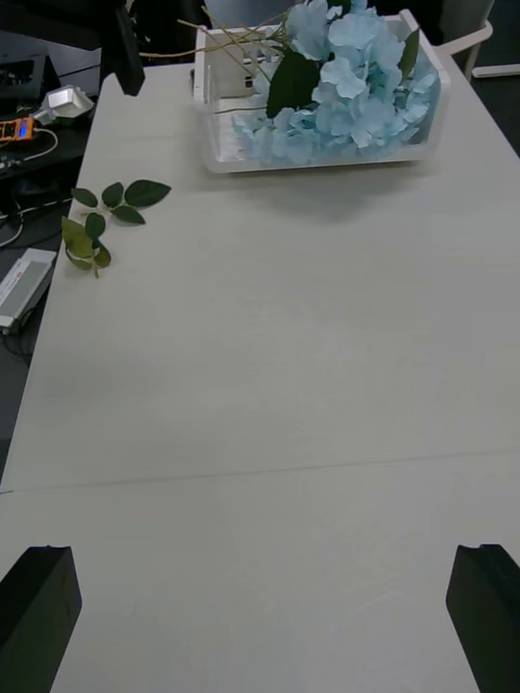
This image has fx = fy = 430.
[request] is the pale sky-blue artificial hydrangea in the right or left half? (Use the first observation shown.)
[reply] right
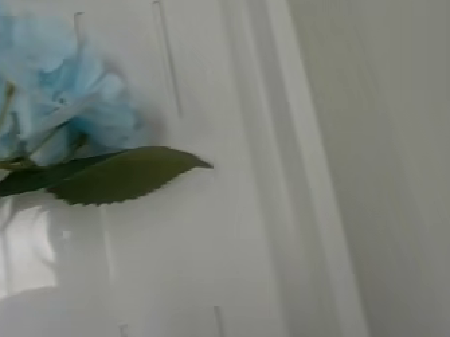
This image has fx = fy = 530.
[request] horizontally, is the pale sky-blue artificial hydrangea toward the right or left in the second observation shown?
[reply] left
